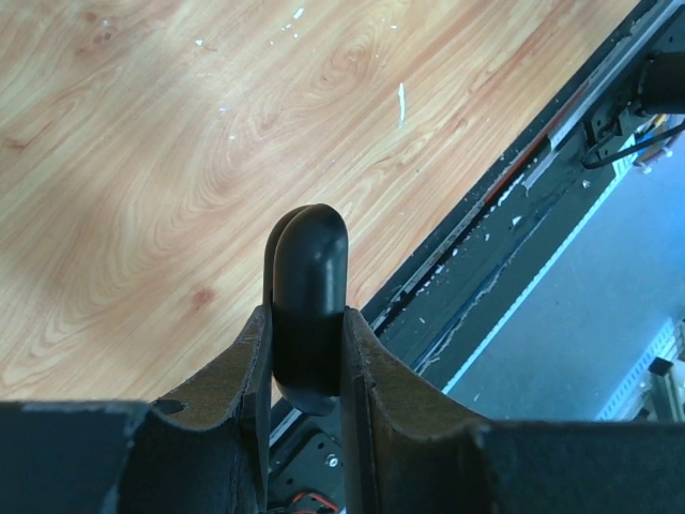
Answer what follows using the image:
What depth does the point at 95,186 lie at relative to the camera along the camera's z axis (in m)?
0.259

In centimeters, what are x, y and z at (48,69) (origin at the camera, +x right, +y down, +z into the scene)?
(-15.4, -9.8, 23.2)

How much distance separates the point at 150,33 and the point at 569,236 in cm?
47.7

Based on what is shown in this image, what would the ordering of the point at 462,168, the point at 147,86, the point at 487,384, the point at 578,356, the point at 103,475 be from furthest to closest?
the point at 578,356 → the point at 487,384 → the point at 462,168 → the point at 147,86 → the point at 103,475

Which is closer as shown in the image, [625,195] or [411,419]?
[411,419]

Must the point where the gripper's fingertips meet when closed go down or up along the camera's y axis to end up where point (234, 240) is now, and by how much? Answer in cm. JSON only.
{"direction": "up", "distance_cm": 3.0}

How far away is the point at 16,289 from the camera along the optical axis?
0.250 metres

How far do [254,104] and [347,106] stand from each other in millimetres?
73

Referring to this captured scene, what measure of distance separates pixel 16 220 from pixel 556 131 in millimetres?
475

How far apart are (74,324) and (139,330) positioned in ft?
0.129

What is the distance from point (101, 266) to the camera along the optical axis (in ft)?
0.893

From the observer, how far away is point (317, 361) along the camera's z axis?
5.27 inches

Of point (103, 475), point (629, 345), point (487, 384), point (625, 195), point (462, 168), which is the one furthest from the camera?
point (629, 345)

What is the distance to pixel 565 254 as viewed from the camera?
0.547 meters

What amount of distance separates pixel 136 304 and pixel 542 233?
1.359ft

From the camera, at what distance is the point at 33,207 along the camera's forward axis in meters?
0.244

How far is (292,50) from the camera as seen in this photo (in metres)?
0.303

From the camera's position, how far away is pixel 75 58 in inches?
9.34

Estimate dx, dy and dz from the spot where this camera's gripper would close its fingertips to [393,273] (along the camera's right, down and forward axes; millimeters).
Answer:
(55, -4, 263)

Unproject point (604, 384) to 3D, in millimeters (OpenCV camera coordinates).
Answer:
(386, 190, 703)

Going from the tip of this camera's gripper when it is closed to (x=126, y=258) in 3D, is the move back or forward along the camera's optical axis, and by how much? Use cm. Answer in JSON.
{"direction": "forward", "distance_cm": 13.1}

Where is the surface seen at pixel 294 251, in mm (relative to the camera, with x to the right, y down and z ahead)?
(-14, -2, 132)

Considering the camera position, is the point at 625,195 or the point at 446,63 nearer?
the point at 446,63

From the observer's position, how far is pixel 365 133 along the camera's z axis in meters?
0.353

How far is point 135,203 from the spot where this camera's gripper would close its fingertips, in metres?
0.178

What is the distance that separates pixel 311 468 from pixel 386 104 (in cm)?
31.7

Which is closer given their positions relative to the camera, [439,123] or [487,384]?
[439,123]
